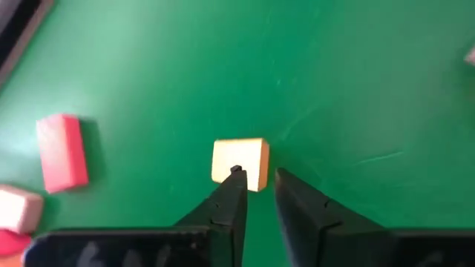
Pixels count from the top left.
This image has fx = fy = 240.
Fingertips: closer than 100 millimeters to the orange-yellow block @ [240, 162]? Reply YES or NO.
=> YES.
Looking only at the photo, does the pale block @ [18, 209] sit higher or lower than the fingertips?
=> In the photo, the pale block @ [18, 209] appears lower than the fingertips.
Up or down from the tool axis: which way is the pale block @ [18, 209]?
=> You'd move down.
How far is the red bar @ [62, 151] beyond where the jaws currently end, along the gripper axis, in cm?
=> Around 9.6 centimeters forward.
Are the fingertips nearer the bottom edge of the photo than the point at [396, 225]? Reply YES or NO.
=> NO.
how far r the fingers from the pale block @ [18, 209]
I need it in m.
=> About 0.244 meters straight-line.
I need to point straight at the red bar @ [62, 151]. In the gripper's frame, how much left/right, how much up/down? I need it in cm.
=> Move the gripper 16.7 centimeters left and 3.0 centimeters down.
